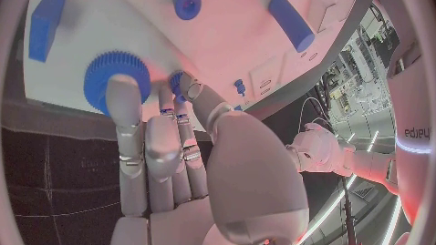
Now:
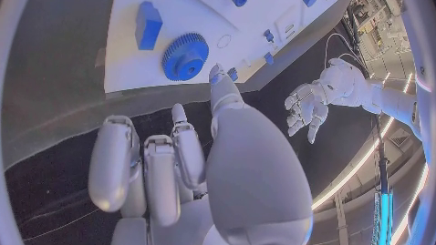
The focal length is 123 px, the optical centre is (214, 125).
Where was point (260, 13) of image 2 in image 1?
[229, 51]
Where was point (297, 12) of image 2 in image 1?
[277, 66]
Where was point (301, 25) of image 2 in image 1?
[278, 84]
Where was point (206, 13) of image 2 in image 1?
[144, 26]
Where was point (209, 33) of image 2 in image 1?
[151, 60]
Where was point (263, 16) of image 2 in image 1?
[233, 59]
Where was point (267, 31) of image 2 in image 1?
[239, 81]
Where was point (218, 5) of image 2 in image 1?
[159, 15]
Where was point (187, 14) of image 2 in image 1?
[114, 20]
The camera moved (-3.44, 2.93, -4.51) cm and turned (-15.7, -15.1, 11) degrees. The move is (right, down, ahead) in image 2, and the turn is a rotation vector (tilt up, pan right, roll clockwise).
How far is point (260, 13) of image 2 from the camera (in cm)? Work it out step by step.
Match in image 1: (229, 51)
Lens distortion: too large to triangulate
Depth by eye ≈ 13.6 cm
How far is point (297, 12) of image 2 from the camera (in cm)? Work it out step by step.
Match in image 1: (277, 66)
Lens distortion: too large to triangulate
Depth by eye ≈ 16.9 cm
